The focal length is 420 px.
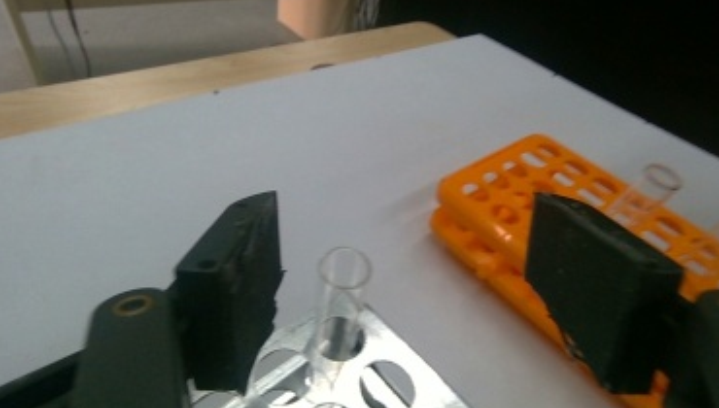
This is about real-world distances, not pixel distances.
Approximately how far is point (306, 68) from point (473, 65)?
204mm

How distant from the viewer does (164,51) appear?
5.994 ft

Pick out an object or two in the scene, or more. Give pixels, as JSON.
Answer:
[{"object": "glass tube", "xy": [339, 307]}]

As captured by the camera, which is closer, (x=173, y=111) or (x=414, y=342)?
(x=414, y=342)

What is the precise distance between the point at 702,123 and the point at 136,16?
2258mm

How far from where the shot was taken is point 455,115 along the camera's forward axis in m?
0.421

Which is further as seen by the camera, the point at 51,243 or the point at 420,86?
the point at 420,86

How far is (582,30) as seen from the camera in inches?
42.13

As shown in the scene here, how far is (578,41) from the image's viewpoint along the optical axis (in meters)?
1.086

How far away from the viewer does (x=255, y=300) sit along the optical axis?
0.082m

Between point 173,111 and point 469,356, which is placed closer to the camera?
point 469,356

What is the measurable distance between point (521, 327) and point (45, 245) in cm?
28.1

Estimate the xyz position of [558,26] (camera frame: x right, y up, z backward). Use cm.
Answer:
(52.5, 46.8, -111.6)

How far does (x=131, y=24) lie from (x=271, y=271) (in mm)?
2314

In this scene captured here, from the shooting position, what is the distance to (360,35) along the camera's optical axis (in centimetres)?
58.2

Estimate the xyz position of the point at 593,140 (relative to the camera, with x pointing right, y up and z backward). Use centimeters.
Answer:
(23.7, 6.4, -42.5)

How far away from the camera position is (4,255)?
0.231 meters

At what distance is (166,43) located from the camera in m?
1.891
